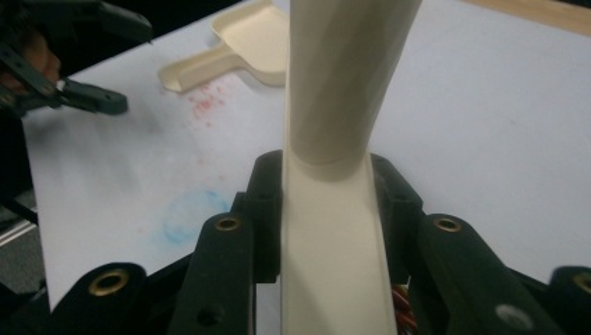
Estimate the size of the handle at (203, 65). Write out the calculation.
Actual size ≈ 8.5 cm
Edge pixels: (163, 84), (234, 51)
Apparent size = √((234 − 163)² + (84 − 51)²) = 78 px
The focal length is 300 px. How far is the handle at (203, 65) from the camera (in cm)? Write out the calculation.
Distance = focal length × actual size ÷ apparent size = 300 × 8.5 ÷ 78 = 32.7 cm
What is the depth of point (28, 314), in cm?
25.9
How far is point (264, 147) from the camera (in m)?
0.257
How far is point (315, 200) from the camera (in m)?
0.088
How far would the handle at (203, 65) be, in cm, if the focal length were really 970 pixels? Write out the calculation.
Distance = focal length × actual size ÷ apparent size = 970 × 8.5 ÷ 78 = 105.7 cm
